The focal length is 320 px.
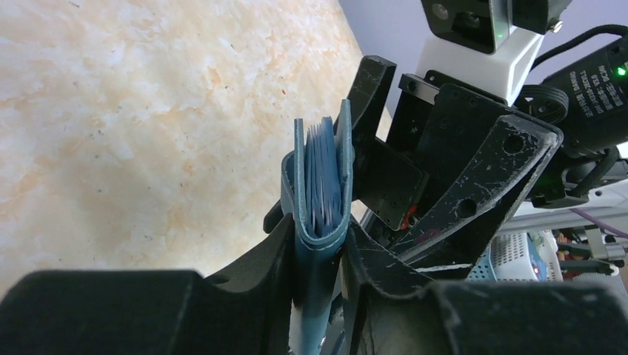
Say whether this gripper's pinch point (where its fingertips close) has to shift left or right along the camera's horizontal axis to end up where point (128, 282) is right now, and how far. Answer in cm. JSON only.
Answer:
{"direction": "left", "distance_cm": 2.0}

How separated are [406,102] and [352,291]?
145mm

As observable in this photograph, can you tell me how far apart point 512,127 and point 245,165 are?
0.883 ft

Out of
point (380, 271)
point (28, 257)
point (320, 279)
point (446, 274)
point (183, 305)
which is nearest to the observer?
point (183, 305)

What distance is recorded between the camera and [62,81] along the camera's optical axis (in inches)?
9.04

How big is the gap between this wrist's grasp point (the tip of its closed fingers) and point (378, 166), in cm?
7.8

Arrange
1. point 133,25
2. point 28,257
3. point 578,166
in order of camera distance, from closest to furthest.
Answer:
1. point 28,257
2. point 578,166
3. point 133,25

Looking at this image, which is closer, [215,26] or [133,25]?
[133,25]

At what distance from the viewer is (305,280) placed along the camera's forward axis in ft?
0.37

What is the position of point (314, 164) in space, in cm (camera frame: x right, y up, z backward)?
(-0.2, 0.5, -12.0)

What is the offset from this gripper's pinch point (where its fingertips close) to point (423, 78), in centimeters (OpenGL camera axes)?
(6.2, 7.9, -4.1)

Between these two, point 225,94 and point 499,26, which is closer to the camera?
point 499,26

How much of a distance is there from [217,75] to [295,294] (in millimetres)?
295

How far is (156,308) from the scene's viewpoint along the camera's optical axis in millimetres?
32

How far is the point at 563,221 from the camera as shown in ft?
2.16

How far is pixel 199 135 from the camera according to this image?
1.021ft

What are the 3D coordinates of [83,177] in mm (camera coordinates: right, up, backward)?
(-168, 0, -225)

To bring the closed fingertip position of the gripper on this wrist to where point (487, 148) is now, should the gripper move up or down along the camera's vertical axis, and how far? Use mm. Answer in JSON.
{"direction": "up", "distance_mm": 32}

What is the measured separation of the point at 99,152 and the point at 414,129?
22.8cm

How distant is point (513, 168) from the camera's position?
5.23 inches

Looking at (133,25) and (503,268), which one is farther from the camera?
(503,268)

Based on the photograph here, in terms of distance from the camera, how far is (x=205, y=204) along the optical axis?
0.981ft

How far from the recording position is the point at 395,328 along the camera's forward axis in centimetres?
5.0

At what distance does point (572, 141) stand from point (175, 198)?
0.29 meters

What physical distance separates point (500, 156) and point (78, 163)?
265mm

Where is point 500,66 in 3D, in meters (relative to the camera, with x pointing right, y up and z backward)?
(0.088, 0.054, -0.154)

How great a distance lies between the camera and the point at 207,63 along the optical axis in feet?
1.12
